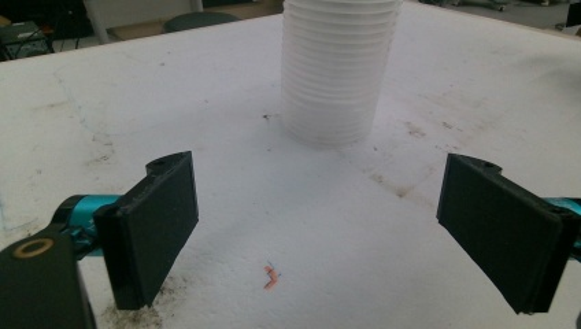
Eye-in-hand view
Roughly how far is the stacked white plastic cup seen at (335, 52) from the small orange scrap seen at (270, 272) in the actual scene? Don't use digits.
Twelve centimetres
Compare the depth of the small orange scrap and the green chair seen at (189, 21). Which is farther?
The green chair
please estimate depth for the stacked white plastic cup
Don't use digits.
Seventeen centimetres
